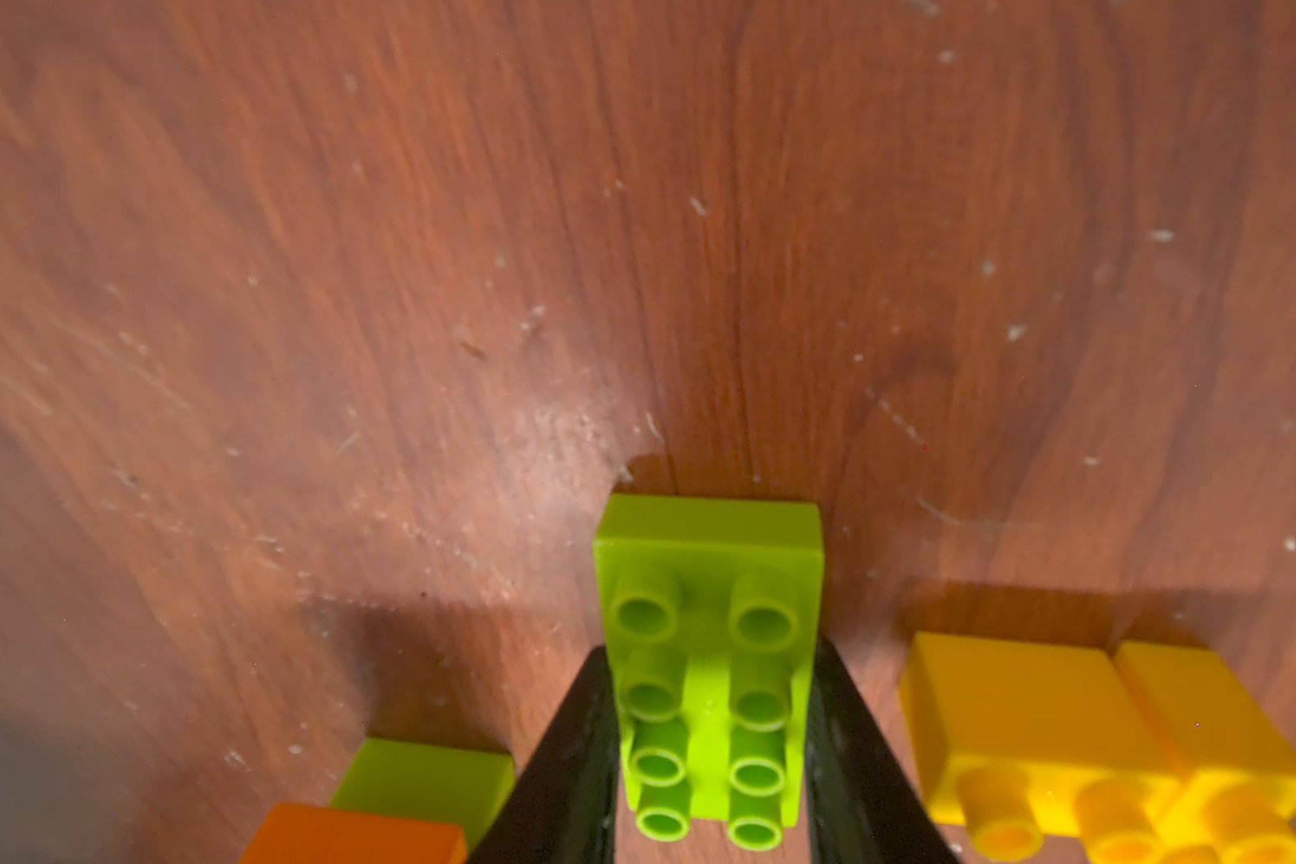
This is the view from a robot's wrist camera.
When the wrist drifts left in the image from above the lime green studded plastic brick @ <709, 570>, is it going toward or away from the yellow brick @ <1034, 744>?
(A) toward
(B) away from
B

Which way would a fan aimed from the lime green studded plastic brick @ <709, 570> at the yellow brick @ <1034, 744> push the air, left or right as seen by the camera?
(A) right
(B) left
A

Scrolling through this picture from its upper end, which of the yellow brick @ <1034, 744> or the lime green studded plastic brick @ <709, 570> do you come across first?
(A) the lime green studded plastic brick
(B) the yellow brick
A

